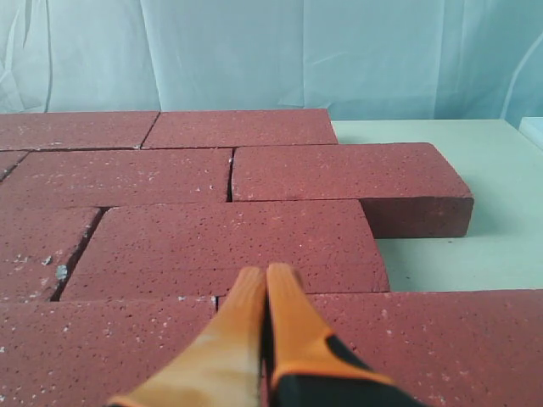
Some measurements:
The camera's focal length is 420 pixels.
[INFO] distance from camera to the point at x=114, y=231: 14 inches
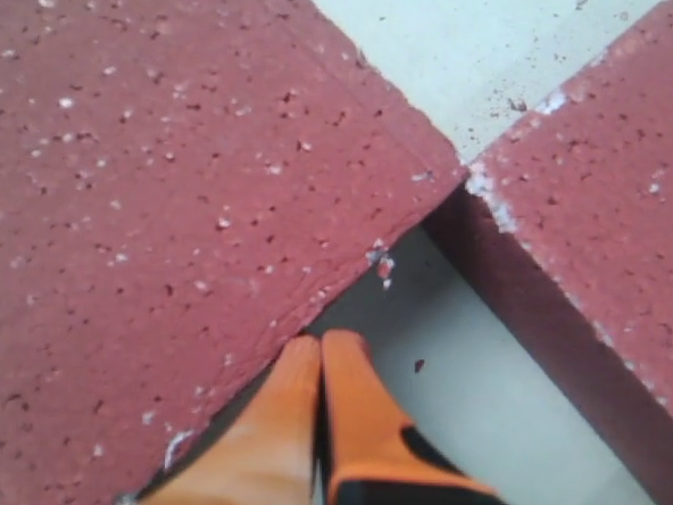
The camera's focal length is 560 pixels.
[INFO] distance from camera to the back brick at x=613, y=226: 5 inches
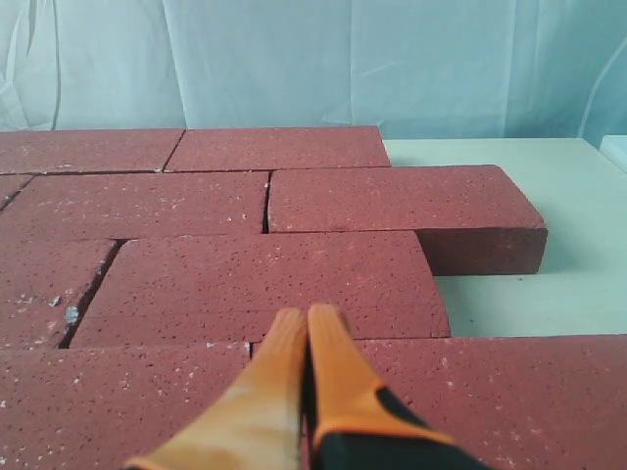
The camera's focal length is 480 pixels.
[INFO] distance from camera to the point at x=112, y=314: 13 inches
